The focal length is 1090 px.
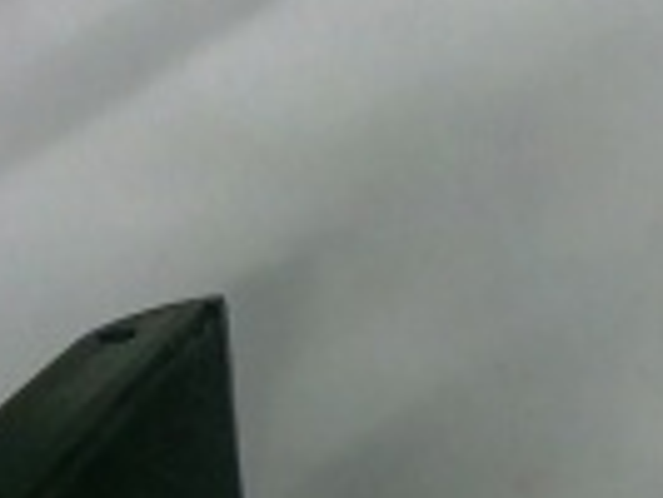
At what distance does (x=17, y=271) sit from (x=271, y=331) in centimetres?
3.0

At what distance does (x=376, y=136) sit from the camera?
0.13m

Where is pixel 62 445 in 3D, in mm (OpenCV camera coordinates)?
(-18, 13, 77)

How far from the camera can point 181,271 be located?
0.13 meters

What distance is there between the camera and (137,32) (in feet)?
0.46

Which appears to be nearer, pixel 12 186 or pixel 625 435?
pixel 625 435

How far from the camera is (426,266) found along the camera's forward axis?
0.406 ft

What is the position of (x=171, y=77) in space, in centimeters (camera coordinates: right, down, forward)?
(-1.8, -2.0, 13.7)

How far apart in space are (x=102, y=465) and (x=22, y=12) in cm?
8.1

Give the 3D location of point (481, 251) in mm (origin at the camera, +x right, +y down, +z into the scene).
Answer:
(17, 0, 123)

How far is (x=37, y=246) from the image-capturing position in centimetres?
13.4

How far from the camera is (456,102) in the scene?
129 mm

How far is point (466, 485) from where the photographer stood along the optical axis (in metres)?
0.12

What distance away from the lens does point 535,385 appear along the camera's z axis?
11.7cm

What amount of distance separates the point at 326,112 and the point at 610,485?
0.179 ft

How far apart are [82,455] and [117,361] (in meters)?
0.01

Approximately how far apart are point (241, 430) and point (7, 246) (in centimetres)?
3.5

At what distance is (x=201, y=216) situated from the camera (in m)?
0.13

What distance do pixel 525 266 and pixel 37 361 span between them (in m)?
0.06

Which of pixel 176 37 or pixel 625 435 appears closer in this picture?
pixel 625 435
